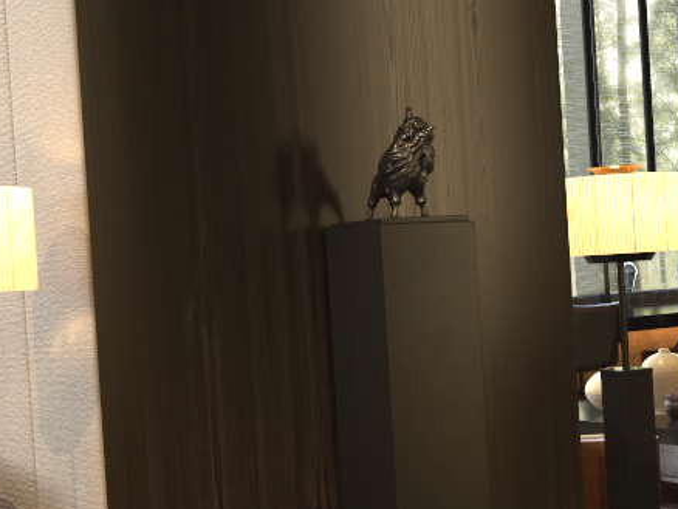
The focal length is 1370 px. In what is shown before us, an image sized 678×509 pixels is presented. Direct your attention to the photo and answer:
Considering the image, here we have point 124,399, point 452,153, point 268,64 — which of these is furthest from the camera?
point 452,153

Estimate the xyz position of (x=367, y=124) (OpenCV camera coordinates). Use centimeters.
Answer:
(7, -30, 319)

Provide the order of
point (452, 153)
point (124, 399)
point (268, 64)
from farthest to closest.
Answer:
point (452, 153) > point (268, 64) > point (124, 399)

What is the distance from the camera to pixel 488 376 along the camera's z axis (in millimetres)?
3332

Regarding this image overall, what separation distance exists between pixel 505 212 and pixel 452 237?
47 cm

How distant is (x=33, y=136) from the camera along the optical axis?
3.22 m

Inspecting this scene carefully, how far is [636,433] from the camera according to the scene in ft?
12.0

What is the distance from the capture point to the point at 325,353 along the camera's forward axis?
10.2 feet

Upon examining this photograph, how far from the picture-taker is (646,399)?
12.1 feet

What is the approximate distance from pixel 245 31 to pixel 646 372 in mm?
1468

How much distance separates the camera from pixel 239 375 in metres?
3.00

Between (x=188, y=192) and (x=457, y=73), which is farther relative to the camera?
(x=457, y=73)

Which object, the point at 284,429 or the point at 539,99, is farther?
the point at 539,99

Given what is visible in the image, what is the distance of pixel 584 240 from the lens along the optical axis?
3.58 meters

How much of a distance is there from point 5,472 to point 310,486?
94 centimetres

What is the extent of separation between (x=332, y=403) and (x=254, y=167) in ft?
1.84

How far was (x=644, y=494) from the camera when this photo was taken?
3672mm

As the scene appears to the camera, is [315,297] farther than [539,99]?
No

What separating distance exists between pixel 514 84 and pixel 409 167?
23.7 inches

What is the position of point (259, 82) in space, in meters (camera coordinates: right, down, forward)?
(-0.18, -0.38, 3.06)

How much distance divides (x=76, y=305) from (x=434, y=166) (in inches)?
33.0

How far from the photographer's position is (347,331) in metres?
3.00

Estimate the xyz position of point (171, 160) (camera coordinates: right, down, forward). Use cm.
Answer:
(-36, -20, 294)
